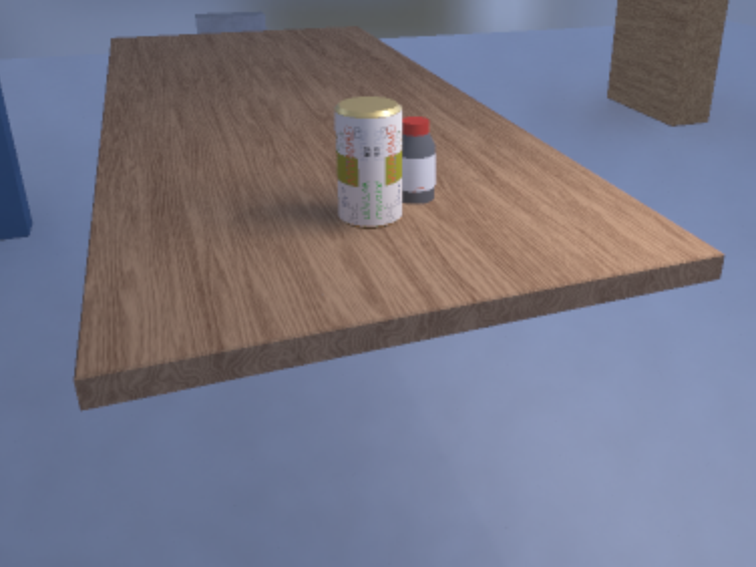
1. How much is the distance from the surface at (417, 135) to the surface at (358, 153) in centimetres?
9.3
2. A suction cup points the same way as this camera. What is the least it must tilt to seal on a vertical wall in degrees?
29
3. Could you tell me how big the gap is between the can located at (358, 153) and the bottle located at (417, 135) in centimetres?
1.8
